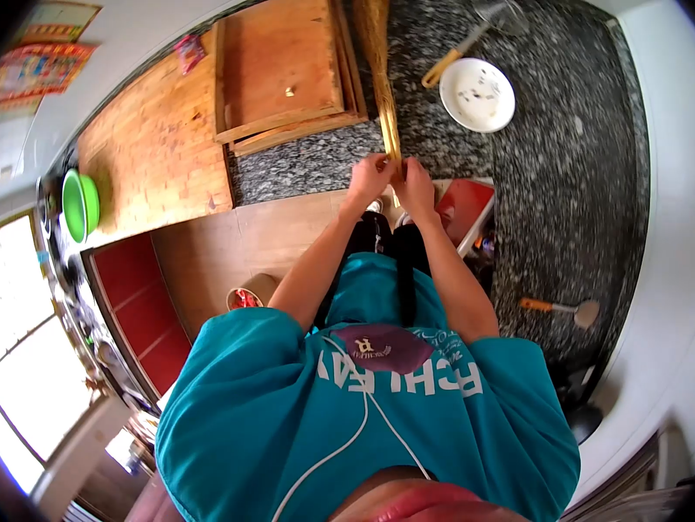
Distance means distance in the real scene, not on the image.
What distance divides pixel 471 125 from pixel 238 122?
531 millimetres

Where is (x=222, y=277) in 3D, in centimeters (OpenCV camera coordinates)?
(-84.1, 11.4, 165.8)

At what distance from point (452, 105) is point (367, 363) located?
1.795 feet

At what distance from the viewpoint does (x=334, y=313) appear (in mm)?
446

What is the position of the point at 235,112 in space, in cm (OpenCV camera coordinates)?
(-26.1, -33.8, 50.3)

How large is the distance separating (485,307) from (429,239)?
0.161 metres

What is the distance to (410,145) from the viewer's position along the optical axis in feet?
1.817

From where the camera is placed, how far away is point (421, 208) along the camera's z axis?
47.6 cm

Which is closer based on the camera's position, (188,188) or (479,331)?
(479,331)

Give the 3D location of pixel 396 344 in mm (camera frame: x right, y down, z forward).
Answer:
(61, 106, 323)

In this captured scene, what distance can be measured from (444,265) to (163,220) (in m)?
0.816

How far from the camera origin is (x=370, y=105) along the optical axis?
0.535 meters

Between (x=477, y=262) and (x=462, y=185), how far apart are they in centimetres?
39.6

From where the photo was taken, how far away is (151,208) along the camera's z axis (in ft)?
2.290

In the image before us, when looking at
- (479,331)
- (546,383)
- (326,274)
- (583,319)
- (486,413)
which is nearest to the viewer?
(486,413)

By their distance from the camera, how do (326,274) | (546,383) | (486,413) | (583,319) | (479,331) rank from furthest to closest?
(583,319)
(326,274)
(479,331)
(546,383)
(486,413)

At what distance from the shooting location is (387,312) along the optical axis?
0.441 m

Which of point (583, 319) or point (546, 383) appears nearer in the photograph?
point (546, 383)

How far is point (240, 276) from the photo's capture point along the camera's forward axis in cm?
160.7

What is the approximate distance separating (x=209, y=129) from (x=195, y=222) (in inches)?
42.34

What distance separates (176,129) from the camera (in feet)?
1.934

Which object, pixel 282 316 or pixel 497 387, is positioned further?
pixel 282 316

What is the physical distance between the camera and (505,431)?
18.7 cm
